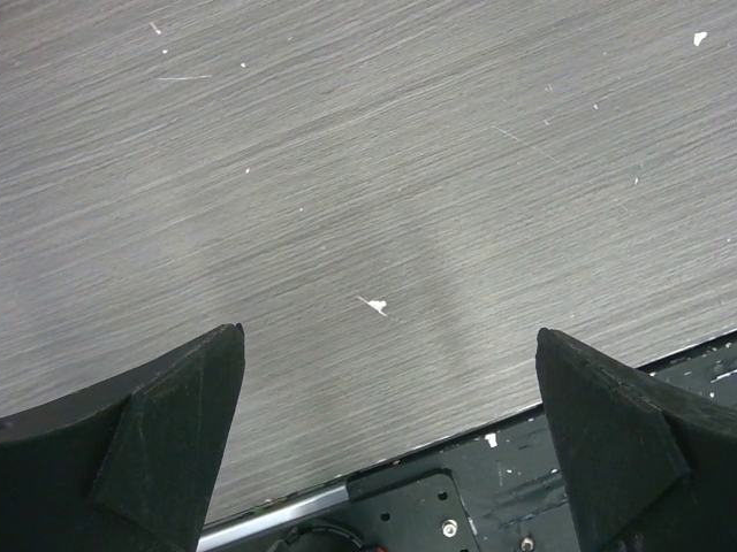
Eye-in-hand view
**Question:** Depth comparison between pixel (28, 473) and pixel (302, 75): which is farther?
**Answer:** pixel (302, 75)

**Question:** Pixel (365, 443) is how far from the camera? Measure in centimetres.
**Answer:** 33.5 cm

**Question:** Give an estimate of the distance between pixel (365, 443) and pixel (28, 473). Measure in centimetres.
**Answer:** 28.6 cm

